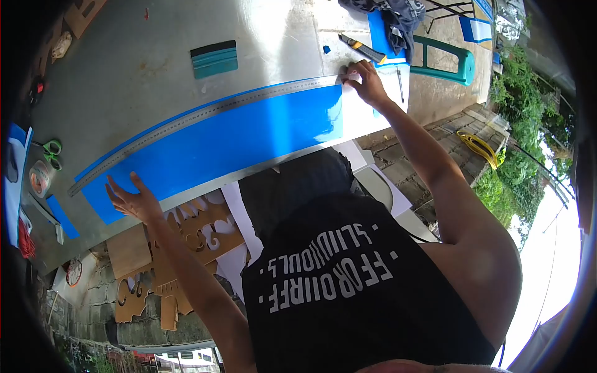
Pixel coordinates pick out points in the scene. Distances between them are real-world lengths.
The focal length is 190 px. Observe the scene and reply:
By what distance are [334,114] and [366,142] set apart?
132.1 cm

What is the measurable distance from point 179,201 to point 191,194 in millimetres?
44

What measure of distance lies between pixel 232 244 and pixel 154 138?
0.86 meters

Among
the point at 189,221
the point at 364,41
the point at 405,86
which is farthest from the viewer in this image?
the point at 189,221

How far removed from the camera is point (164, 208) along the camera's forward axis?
45.3 centimetres

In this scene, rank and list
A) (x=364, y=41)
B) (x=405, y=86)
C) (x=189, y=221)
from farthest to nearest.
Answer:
(x=189, y=221), (x=405, y=86), (x=364, y=41)

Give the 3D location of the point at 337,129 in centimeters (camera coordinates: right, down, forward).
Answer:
(11.7, -17.2, 56.5)

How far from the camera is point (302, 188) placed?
1.765ft

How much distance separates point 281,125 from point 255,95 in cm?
10.8

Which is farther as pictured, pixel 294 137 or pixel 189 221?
pixel 189 221

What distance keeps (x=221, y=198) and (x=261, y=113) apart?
957mm

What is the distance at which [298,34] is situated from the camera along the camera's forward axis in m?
0.35

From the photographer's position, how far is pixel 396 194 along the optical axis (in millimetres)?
1166

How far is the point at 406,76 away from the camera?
53.2 cm

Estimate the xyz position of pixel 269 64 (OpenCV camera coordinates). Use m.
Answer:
(-0.069, -0.278, 0.371)

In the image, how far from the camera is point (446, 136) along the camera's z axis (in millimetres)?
1786

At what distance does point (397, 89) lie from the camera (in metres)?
0.55

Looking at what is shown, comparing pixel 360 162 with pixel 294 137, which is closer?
pixel 294 137

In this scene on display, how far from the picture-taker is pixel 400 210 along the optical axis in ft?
3.63

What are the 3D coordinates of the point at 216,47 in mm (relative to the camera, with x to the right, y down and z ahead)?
(-175, -289, 298)

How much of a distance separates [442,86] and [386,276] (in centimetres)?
279.3

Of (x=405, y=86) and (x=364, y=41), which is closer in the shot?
(x=364, y=41)

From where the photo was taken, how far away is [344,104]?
0.56 m
